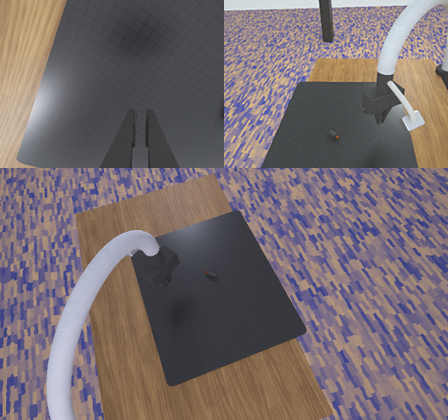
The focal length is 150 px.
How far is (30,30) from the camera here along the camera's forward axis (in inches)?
6.64

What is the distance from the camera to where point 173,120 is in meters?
0.216

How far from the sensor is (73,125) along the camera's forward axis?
25.2 cm

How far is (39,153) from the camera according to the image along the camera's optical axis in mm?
315

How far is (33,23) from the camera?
16.3 centimetres

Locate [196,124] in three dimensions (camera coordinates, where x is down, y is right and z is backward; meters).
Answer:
(0.062, 0.131, -0.214)

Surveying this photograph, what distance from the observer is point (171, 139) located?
0.801 ft

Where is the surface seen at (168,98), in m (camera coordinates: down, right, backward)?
(0.019, 0.076, -0.192)

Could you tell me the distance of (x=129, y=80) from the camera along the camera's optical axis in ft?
0.605

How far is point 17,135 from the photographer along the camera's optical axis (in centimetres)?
28.9

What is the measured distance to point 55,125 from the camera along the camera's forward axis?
0.257 metres
